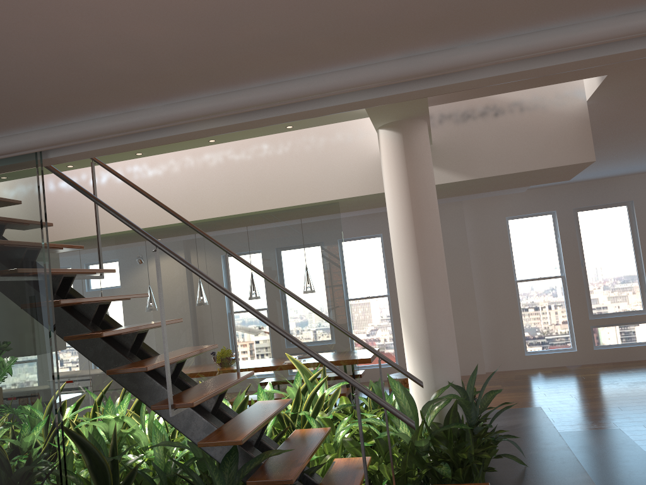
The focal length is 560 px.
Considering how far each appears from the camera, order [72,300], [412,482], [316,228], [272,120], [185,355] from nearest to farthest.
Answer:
[272,120] < [72,300] < [185,355] < [412,482] < [316,228]

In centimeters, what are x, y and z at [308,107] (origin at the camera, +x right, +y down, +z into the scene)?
(-6, -51, 212)

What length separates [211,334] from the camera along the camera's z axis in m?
4.72

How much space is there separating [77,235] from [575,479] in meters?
4.19

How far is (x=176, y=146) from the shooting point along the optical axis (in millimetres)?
3962

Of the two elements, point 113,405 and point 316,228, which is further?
point 316,228

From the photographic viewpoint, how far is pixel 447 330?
3.41 meters

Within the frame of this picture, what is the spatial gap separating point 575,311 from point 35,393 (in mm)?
7887

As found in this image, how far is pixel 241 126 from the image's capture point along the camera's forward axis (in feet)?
7.29

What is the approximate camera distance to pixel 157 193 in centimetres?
473

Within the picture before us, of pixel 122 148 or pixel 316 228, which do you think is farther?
pixel 316 228

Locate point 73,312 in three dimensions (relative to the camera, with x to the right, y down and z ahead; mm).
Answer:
(-1255, 354, 2815)

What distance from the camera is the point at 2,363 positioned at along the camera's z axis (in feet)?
7.46

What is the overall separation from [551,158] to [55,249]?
3355 mm

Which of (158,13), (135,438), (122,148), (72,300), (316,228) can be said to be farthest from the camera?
(316,228)

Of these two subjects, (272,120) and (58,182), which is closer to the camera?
(272,120)

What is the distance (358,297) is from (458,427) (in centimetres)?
618

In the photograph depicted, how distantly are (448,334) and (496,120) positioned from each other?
1.73 metres

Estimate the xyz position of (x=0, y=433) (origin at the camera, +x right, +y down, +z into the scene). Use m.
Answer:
(-1.30, 0.77, 2.26)

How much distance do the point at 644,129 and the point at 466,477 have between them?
3.91 m

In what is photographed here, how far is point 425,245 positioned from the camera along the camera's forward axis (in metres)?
3.42

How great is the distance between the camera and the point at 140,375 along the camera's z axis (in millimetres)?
2687

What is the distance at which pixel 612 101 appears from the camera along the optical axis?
414cm
